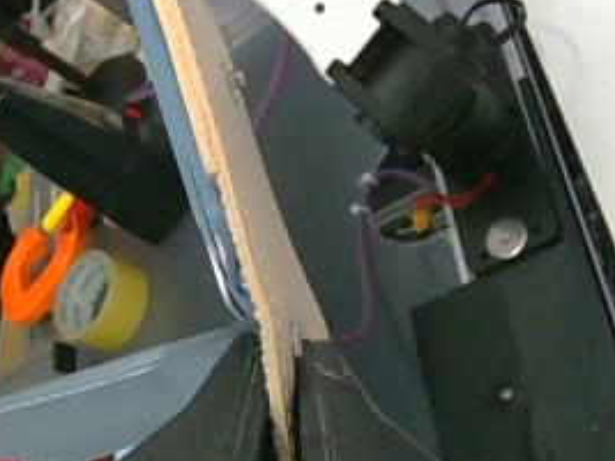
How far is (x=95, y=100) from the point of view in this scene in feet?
3.26

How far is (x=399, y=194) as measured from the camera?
694 mm

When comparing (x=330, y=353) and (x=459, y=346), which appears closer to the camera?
(x=330, y=353)

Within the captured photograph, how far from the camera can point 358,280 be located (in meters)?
0.69

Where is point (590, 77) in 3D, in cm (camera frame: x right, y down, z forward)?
(19.6, -10.6, 63.0)

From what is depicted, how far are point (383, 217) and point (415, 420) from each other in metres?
0.16

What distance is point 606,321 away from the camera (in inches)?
21.89

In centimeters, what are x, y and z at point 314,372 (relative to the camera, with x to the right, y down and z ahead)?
(0.1, 1.9, 12.2)

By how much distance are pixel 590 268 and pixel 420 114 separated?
0.15 meters

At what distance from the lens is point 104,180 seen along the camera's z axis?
2.692ft

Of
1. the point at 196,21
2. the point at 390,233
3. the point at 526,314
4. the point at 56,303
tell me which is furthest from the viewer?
the point at 56,303

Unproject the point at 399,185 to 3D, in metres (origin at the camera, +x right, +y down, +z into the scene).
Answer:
(0.070, -0.034, 0.697)

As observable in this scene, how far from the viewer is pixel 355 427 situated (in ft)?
0.33

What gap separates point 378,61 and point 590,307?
0.662 feet

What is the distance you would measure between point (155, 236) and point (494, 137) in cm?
37.6

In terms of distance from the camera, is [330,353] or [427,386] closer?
[330,353]

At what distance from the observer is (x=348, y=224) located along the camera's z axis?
28.38 inches

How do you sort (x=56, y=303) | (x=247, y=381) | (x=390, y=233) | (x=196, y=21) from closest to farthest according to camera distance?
(x=247, y=381) < (x=196, y=21) < (x=390, y=233) < (x=56, y=303)

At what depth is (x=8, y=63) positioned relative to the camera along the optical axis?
1.05 metres

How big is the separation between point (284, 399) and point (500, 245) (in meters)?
0.52

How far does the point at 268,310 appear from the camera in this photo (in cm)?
12.4

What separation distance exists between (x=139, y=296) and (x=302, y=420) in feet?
2.45
